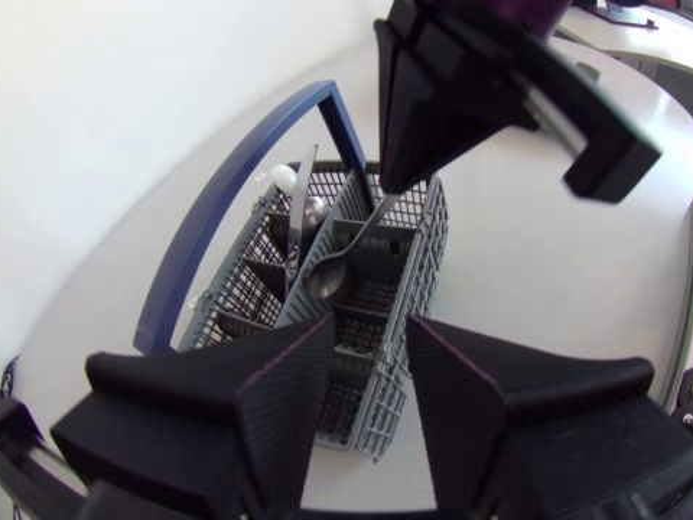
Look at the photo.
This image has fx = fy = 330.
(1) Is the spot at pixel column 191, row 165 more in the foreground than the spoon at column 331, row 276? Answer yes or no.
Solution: No
